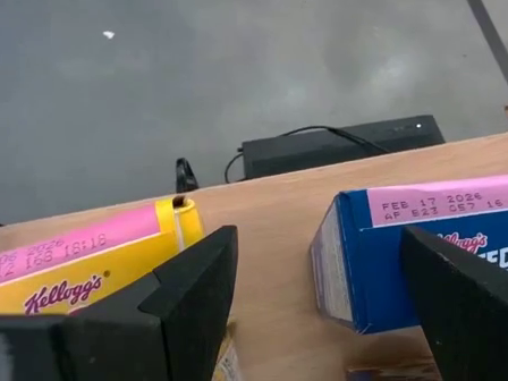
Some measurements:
the way the blue box seen at (458, 228) has to move sideways to be horizontally centred in the shot: left.
The blue box seen at (458, 228) is placed, relative to the yellow box seen at (50, 269), to the right in this shot.
